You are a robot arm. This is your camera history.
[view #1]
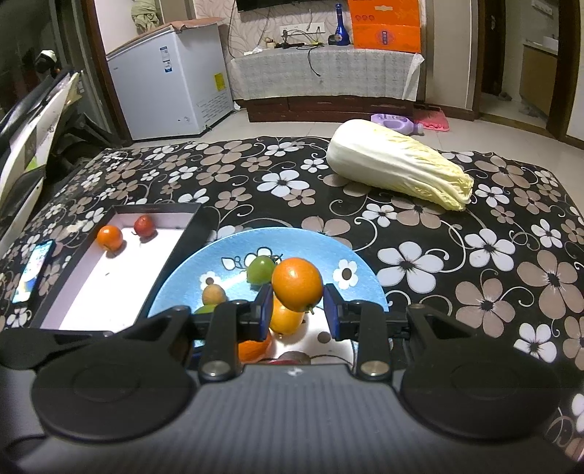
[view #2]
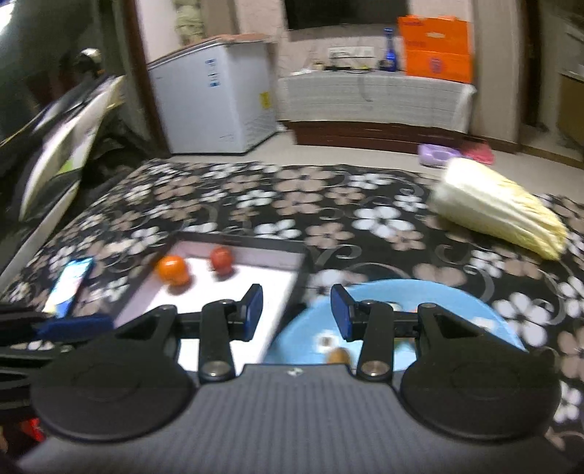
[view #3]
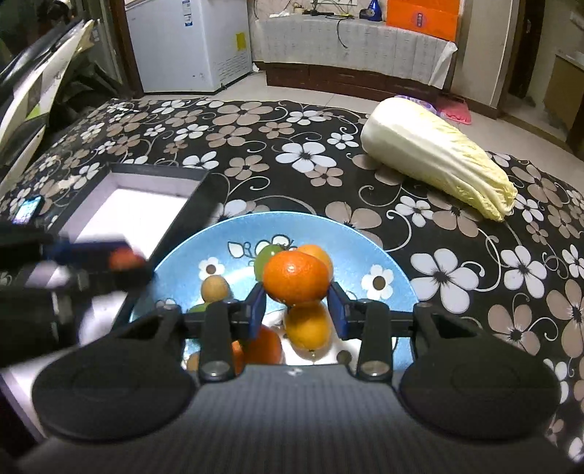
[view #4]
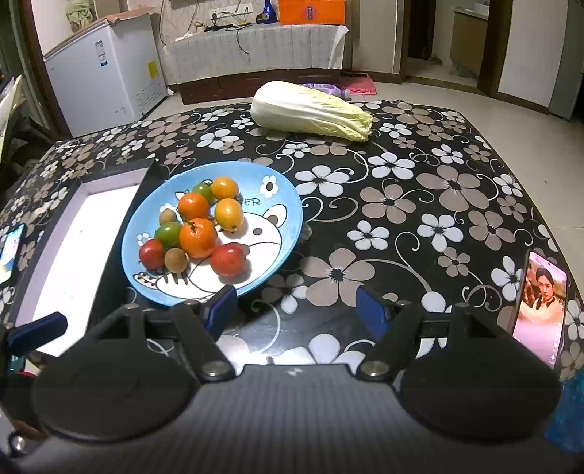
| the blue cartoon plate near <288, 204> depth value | 0.30 meters |
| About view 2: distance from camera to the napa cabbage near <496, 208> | 0.26 meters |
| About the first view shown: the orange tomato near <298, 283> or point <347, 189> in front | The orange tomato near <298, 283> |
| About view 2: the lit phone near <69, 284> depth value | 0.30 meters |
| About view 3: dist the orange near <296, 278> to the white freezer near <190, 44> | 1.92 meters |
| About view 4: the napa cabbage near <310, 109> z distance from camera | 0.40 meters |
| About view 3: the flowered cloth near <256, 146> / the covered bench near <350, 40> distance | 1.38 meters |
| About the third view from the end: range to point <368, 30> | 1.53 meters |
